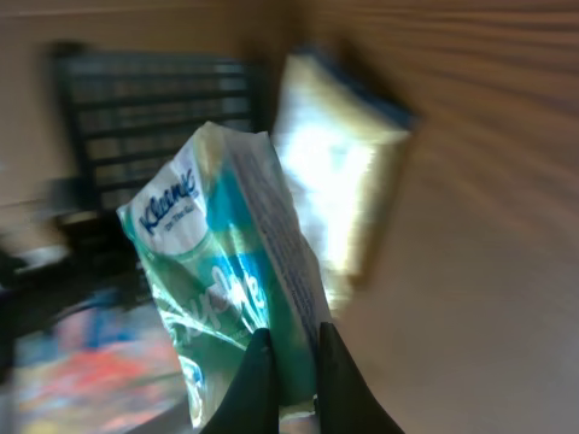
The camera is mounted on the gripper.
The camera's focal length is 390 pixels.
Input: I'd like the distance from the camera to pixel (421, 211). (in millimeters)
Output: Maybe 254 mm.
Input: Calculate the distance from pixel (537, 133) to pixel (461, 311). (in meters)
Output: About 0.115 m apart.
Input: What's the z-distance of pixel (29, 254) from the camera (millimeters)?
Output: 432 mm, roughly.
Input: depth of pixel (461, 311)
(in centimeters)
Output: Somewhere near 23.2 cm.
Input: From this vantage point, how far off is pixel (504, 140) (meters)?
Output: Maybe 0.179 m.
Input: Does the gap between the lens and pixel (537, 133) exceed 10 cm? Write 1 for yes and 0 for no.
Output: 1
